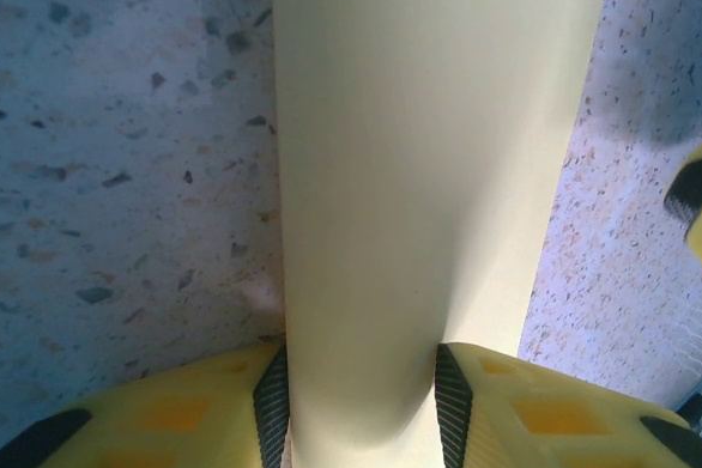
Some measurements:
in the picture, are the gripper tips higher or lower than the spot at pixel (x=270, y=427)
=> Higher
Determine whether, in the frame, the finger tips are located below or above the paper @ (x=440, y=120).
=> Below
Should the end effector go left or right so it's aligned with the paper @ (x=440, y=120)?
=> Right
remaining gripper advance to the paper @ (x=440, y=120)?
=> 0.6 in
